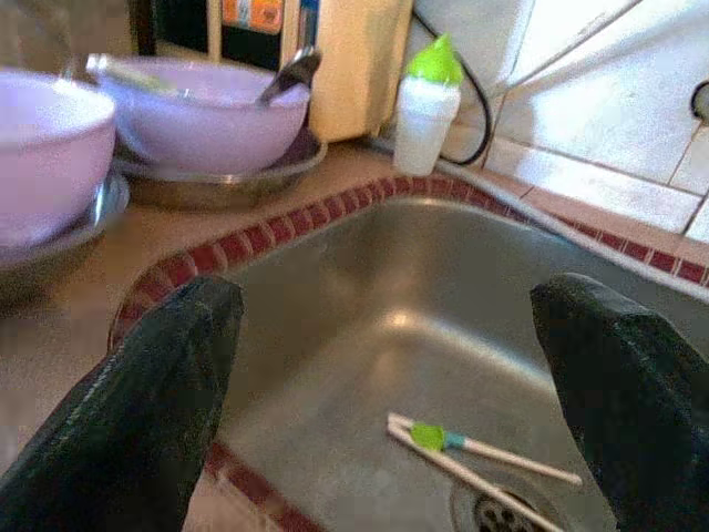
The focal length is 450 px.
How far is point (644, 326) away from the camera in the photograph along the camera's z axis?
70 millimetres

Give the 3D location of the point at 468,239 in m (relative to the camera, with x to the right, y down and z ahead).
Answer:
(0.103, -0.019, 0.401)

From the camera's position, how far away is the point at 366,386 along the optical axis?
1.261 ft

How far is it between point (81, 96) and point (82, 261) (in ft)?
0.30

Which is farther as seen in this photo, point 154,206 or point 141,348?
point 154,206

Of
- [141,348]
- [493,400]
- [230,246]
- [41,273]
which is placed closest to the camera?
[141,348]

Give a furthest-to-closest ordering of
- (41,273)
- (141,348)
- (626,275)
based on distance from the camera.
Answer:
(626,275)
(41,273)
(141,348)

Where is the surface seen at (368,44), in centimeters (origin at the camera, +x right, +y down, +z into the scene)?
(1.2, -18.7, 38.1)

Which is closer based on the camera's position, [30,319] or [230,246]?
[30,319]

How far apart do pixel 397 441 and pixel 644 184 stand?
31.8cm

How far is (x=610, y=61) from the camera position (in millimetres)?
386

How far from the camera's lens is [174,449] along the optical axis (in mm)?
64

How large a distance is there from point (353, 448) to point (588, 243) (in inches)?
9.64

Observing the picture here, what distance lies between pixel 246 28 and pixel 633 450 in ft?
1.33

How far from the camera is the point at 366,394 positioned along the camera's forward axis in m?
0.38

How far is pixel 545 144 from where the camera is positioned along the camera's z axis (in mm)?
434

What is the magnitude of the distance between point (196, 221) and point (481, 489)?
0.27 meters

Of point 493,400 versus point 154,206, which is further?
point 493,400

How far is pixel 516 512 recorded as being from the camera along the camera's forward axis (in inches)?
12.28

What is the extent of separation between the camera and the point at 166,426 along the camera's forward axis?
2.43 inches

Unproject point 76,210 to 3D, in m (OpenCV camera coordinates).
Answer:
(-0.119, -0.022, 0.188)

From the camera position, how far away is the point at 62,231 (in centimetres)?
19.3

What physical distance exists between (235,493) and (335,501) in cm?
19.7
